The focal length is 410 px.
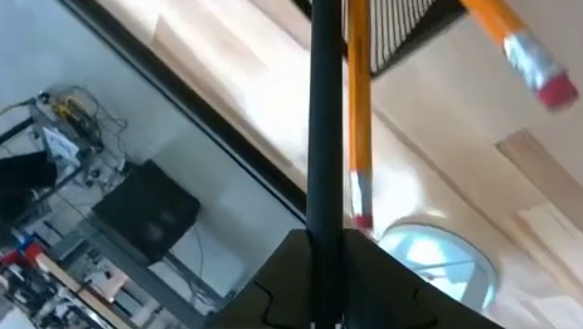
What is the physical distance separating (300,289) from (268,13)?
249mm

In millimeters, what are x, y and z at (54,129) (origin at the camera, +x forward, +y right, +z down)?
(2623, -1538, -229)

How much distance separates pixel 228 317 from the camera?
6.1cm

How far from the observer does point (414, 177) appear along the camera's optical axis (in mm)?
307

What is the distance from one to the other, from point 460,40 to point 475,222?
0.467 feet

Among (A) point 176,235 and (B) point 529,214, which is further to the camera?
(A) point 176,235

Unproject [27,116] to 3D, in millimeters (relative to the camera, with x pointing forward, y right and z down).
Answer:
(2792, -1831, -331)

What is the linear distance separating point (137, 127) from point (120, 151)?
0.372 meters

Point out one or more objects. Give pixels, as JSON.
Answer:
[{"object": "thin dark pen", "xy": [325, 135]}]

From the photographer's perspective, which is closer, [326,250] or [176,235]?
[326,250]

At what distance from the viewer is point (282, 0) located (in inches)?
10.68

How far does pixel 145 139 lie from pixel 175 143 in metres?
0.274

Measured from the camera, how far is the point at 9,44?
2586 mm

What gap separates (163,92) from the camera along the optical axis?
38.6 cm

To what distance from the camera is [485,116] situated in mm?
244

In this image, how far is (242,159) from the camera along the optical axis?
1.297 feet

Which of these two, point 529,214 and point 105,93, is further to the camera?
point 105,93

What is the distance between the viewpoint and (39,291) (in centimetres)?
249.0
